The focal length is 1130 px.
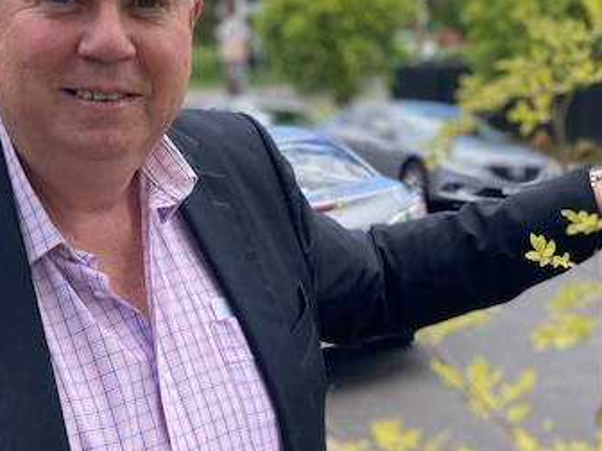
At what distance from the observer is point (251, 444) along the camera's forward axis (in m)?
1.39

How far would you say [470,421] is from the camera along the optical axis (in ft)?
16.1

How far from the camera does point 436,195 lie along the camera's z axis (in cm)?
185

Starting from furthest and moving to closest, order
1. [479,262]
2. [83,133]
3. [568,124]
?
1. [568,124]
2. [479,262]
3. [83,133]

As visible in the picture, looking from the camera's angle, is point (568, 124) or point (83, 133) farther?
point (568, 124)

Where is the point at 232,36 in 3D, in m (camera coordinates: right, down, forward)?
(-0.91, -2.49, 14.79)

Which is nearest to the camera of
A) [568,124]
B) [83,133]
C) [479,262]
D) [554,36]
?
[83,133]

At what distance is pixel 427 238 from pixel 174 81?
0.46m

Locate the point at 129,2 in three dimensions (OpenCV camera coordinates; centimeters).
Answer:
(-19, -25, 127)

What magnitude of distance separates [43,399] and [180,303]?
239 millimetres

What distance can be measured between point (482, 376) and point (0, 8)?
1312mm

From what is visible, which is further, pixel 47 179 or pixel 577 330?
pixel 577 330

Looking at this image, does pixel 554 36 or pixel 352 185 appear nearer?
pixel 352 185

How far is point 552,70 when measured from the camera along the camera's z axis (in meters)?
2.16

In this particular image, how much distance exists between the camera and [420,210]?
1.82m

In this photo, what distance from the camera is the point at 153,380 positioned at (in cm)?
134

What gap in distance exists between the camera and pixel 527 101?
2.43m

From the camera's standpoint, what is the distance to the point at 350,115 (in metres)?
3.80

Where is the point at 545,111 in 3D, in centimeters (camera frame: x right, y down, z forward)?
(46, -22, 216)

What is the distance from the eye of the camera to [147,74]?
50.7 inches

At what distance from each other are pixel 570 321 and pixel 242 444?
3.07ft

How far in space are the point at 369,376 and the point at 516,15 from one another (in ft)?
2.48

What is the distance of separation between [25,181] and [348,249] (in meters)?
0.47
